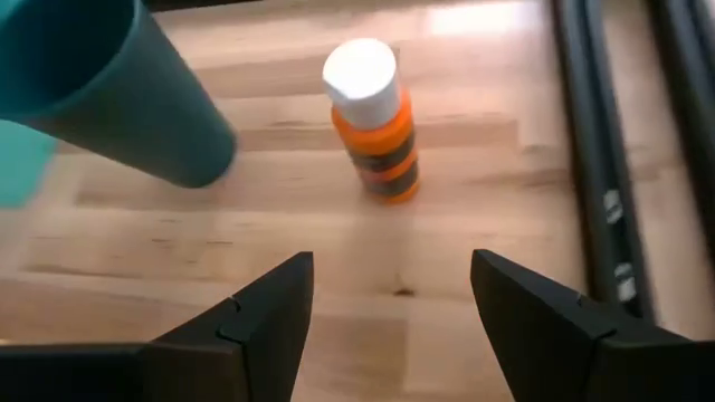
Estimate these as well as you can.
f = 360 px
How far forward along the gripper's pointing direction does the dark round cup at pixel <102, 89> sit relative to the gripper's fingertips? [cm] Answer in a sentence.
Depth-wise, along the approach, the dark round cup at pixel <102, 89> lies in front of the fingers by 5.7 centimetres.
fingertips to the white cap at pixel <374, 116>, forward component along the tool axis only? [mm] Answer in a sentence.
The forward offset of the white cap at pixel <374, 116> from the gripper's fingertips along the gripper's axis is 43 millimetres.
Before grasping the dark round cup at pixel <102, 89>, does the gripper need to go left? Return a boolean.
true
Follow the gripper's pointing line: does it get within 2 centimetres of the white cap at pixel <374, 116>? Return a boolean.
false
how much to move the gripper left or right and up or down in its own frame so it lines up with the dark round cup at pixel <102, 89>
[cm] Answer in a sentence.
In the gripper's frame, pointing the fingers straight at the dark round cup at pixel <102, 89> calls for a shift of 11.8 centimetres to the left and 4.7 centimetres up.
